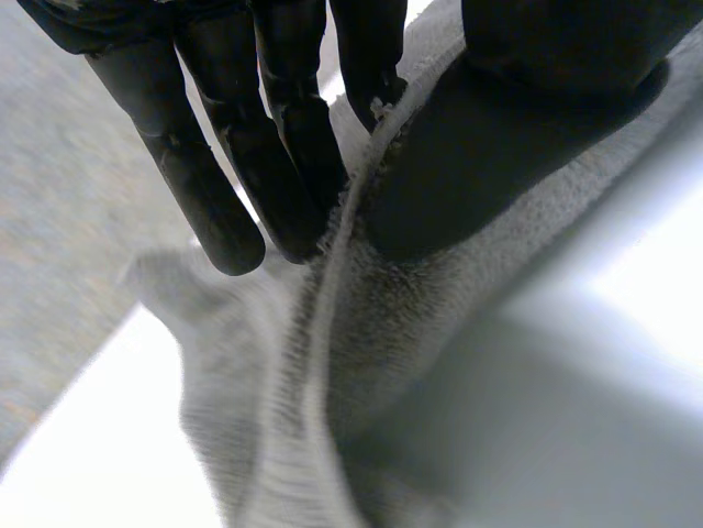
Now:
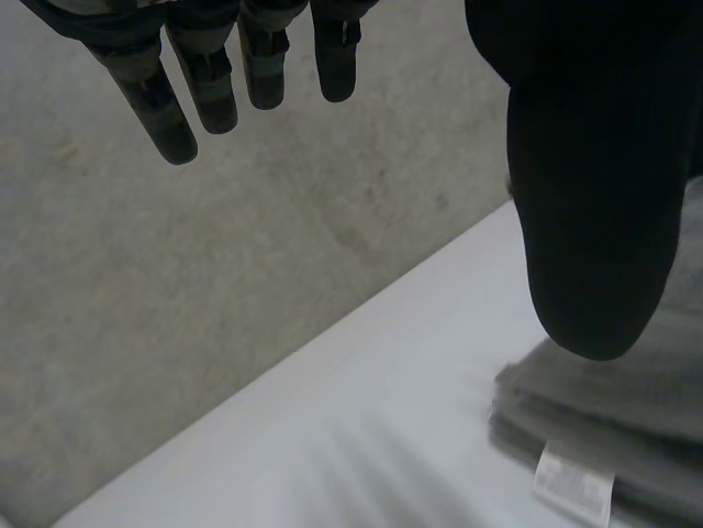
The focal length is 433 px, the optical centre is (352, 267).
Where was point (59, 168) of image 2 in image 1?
out of view
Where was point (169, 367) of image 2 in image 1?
[70, 277]
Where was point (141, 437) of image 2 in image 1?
[69, 353]
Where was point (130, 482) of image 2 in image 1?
[73, 396]
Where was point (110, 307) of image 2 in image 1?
out of view
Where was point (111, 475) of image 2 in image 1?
[52, 398]
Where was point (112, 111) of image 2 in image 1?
out of view
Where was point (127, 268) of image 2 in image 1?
out of view
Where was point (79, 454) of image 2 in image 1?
[6, 388]
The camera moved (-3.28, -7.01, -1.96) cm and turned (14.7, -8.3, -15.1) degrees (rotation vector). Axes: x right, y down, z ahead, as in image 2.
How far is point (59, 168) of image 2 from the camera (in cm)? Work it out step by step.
Match in image 1: out of view, so can't triangulate
Depth by eye ≈ 56.2 cm
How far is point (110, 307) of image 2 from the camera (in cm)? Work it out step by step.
Match in image 1: out of view, so can't triangulate
Depth by eye ≈ 59.0 cm
